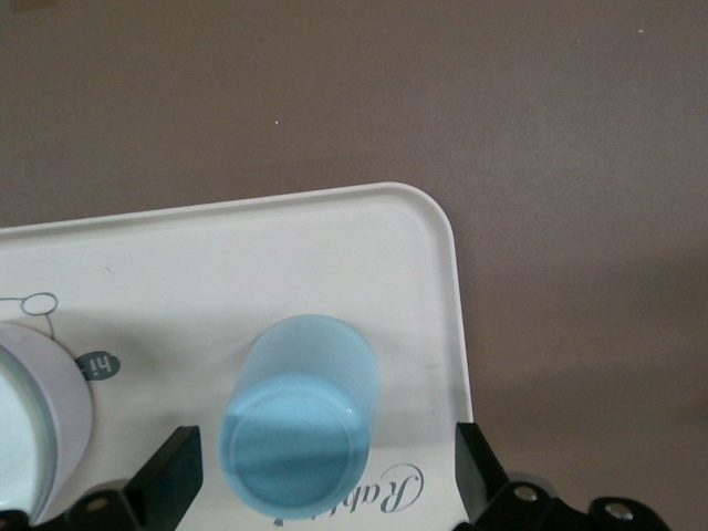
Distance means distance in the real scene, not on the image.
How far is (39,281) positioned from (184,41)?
150mm

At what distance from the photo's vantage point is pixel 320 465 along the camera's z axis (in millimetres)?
150

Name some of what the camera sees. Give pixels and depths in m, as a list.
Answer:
- light blue cup (299, 417): 0.151 m

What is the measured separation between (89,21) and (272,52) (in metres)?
0.10

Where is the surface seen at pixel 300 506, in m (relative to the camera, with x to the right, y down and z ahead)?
(-0.020, 0.083, 0.150)

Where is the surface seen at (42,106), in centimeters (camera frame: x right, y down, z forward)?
(-16.7, -8.7, 22.6)

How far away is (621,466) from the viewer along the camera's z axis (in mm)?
248

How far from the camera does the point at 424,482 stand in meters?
0.24

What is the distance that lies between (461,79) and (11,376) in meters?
0.26

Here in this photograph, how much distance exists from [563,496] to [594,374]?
0.241ft

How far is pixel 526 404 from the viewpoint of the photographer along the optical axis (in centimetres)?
24.4

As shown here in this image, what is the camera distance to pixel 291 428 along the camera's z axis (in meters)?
0.15

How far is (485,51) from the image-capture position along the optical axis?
0.769 ft

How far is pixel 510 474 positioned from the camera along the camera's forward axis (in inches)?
9.59

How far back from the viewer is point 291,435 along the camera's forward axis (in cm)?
15.0
